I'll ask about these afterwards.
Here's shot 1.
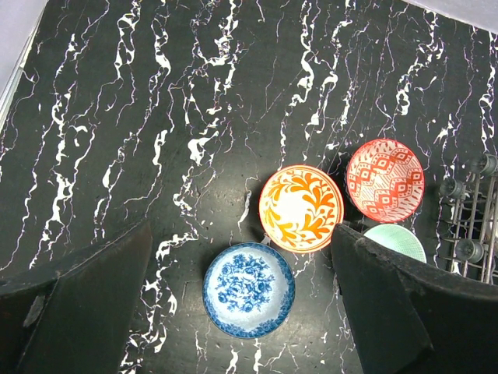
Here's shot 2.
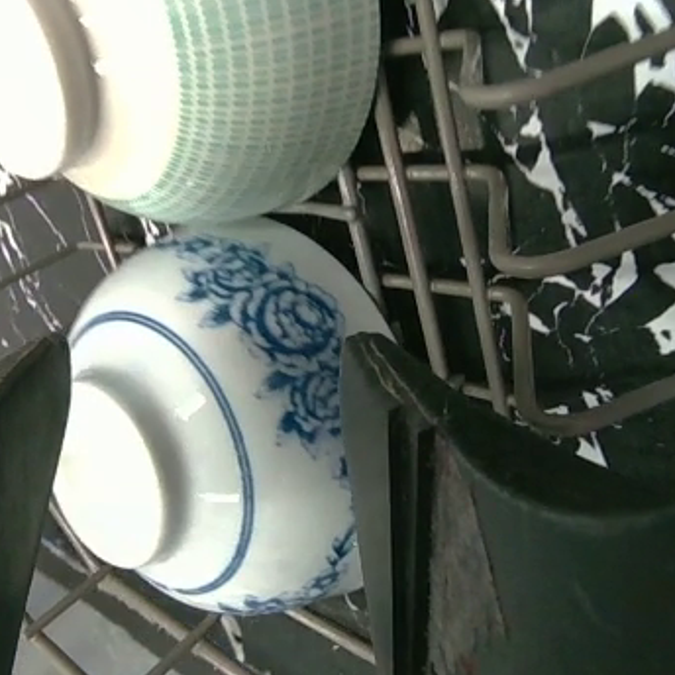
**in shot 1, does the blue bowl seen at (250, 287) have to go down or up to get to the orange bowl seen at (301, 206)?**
Up.

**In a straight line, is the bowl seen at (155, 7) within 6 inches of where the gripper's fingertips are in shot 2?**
Yes.

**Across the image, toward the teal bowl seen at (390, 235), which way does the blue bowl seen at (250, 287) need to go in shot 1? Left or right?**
Right.

